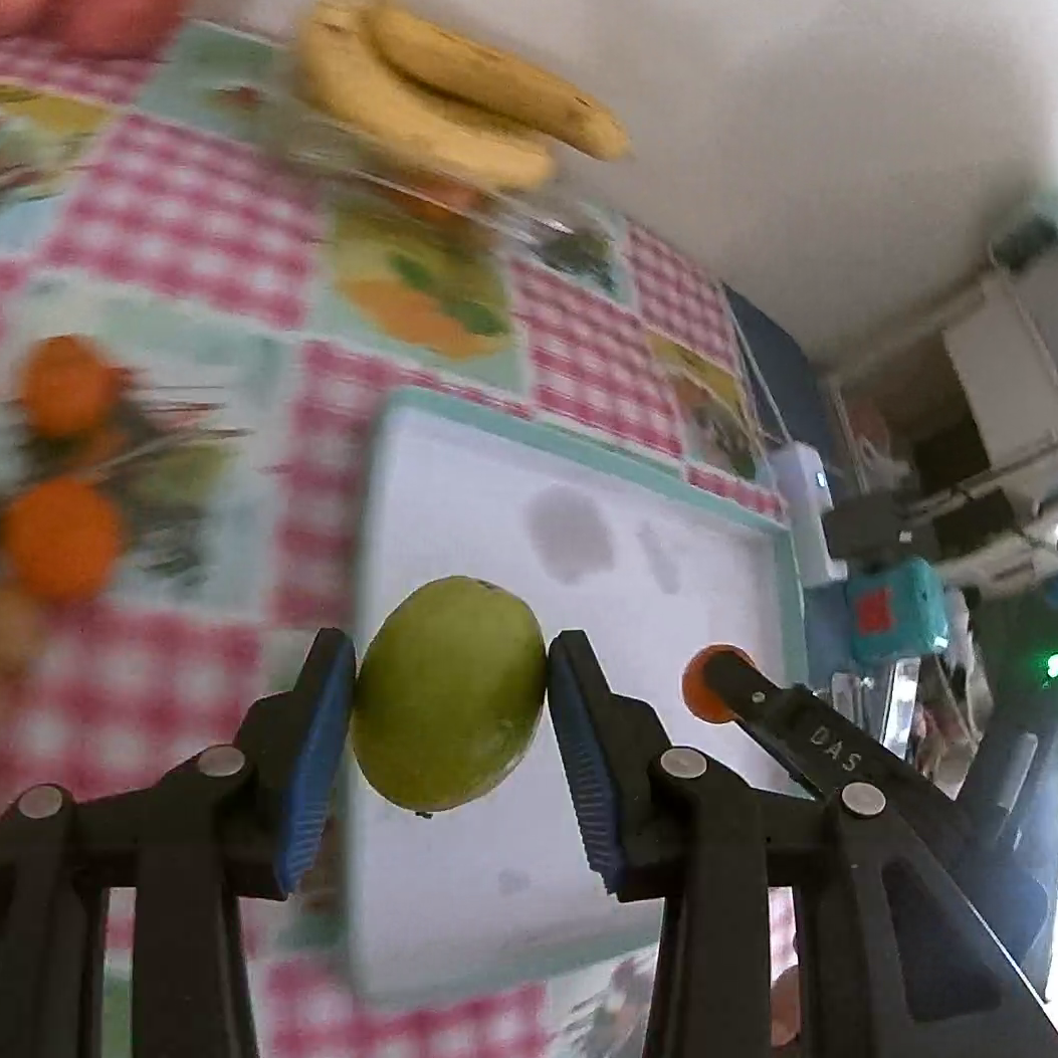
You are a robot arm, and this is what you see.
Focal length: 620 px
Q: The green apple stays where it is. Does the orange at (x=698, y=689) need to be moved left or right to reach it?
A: left
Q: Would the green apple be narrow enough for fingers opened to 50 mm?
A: yes
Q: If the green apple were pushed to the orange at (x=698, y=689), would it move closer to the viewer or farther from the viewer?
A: farther
